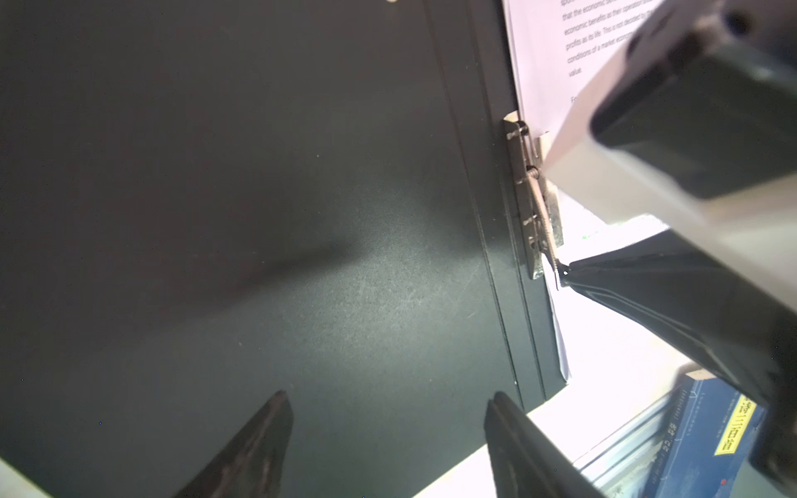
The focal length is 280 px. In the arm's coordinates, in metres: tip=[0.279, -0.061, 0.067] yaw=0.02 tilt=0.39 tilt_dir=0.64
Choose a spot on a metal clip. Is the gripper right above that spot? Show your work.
Metal clip: pixel (532, 202)
Going straight down, the gripper lands at: (349, 322)
Offset right in the picture ~ 0.109 m
Offset up in the picture ~ 0.057 m
Picture right, in the arm's axes = (cos(yaw), sin(yaw)) = (cos(0.02), sin(0.02)) = (1.000, 0.020)
Picture up, in the arm's axes = (-sin(yaw), cos(yaw)) = (-0.020, 1.000)
Move = offset right * picture right + offset up * picture up = 0.109 * (1.000, 0.020) + 0.057 * (-0.020, 1.000) = (0.108, 0.059) m
New position = tip + move = (0.279, -0.061) + (0.108, 0.059) = (0.387, -0.002) m
Length of the move = sqrt(0.108**2 + 0.059**2) = 0.123 m
Lined up (within 0.02 m)? 0.123 >= 0.02, so no
